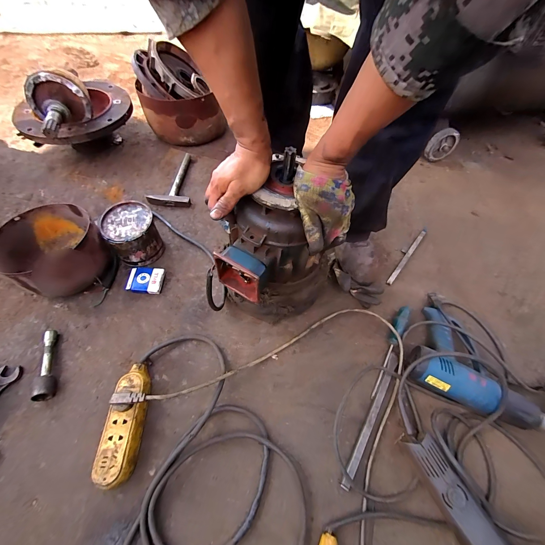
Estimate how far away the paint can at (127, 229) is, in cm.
66.7
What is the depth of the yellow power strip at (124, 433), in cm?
46.3
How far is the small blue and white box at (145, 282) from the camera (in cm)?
64.3
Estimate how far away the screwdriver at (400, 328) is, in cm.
57.2
